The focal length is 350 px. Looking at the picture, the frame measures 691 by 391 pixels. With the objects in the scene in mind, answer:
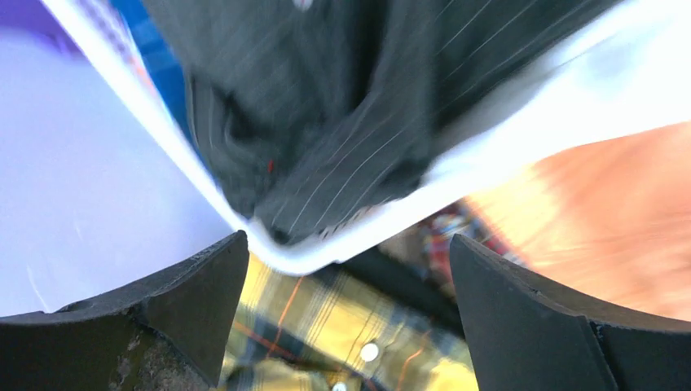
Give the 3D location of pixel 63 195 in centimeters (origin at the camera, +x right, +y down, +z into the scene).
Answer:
(-30.0, -0.3, 36.1)

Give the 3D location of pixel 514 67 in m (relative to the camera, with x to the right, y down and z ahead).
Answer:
(0.069, -0.056, 0.148)

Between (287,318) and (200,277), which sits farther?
(287,318)

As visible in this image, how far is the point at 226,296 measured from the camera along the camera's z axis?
12.3 cm

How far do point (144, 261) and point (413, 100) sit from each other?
1.198ft

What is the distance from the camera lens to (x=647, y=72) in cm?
12.1

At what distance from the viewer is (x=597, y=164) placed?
243 millimetres

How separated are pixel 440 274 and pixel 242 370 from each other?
0.683 feet

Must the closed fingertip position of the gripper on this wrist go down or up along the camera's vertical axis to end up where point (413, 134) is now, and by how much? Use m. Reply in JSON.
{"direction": "up", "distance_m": 0.045}

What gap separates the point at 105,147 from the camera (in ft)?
1.363

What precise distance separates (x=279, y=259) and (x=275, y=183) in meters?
0.071

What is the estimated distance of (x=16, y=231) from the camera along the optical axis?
32.2 cm

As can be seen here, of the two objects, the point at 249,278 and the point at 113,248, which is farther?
the point at 113,248

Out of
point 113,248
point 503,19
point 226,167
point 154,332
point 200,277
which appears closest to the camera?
point 154,332

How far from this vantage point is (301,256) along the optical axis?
0.789 feet

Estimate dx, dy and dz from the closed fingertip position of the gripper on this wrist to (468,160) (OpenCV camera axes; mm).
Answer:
(54, -35, 9)

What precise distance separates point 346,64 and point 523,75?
76 mm

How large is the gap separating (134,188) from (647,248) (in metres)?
0.502

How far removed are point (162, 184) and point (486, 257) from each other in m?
0.434

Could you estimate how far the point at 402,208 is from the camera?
19.9 cm

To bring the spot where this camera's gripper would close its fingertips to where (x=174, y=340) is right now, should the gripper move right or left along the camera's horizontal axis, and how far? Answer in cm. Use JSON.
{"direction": "left", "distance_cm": 4.2}

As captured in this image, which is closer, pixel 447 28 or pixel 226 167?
pixel 447 28

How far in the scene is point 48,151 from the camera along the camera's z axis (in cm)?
37.2

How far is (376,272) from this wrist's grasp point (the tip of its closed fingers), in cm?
15.9

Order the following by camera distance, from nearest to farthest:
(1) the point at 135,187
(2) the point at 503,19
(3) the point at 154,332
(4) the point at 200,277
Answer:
(3) the point at 154,332
(4) the point at 200,277
(2) the point at 503,19
(1) the point at 135,187

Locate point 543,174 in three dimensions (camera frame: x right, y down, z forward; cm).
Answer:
(14.3, -1.8, 26.1)

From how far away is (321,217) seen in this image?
0.200 m
